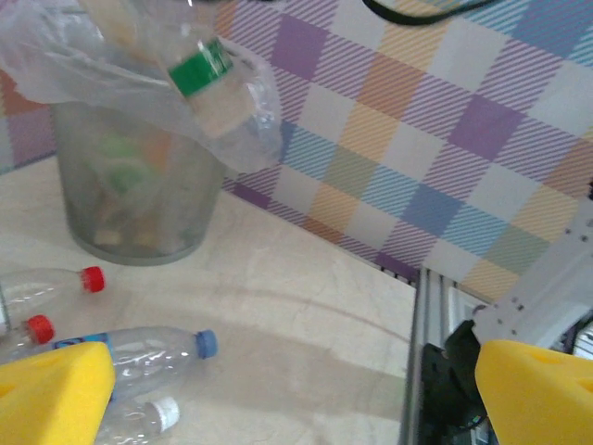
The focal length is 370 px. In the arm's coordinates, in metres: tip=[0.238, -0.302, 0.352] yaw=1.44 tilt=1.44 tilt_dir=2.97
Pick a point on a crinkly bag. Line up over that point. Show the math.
Crinkly bag: pixel (56, 65)
Going straight down, the gripper lands: below the picture
Error right in the picture ~ -0.214 m
Error up in the picture ~ 0.301 m
Picture right, in the arm's axes = (cos(yaw), sin(yaw)) = (cos(1.44), sin(1.44)) = (0.130, 0.991)
Picture up, in the arm's axes = (-sin(yaw), cos(yaw)) = (-0.991, 0.130)
Move = error right * picture right + error up * picture up = -0.214 * (0.130, 0.991) + 0.301 * (-0.991, 0.130) = (-0.326, -0.173) m
Goal = tip + move = (0.238, -0.302) + (-0.326, -0.173) = (-0.088, -0.475) m
Distance to move = sqrt((-0.326)**2 + (-0.173)**2) = 0.369 m
Lined up to begin with (within 0.02 m)? 0.369 >= 0.02, so no
